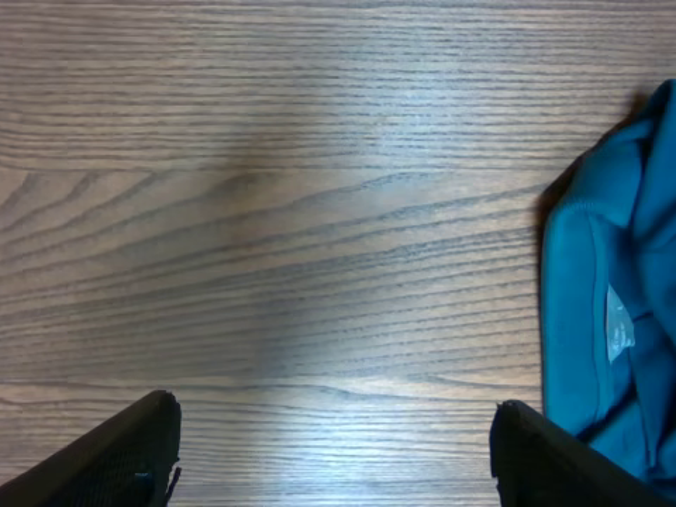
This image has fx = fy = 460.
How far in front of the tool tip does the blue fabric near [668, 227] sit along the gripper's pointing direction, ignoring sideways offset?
Along the gripper's pointing direction, the blue fabric near [668, 227] lies ahead of the fingertips by 0.146 meters.

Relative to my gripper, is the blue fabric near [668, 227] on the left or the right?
Horizontally, the blue fabric near [668, 227] is offset from the gripper to the right.

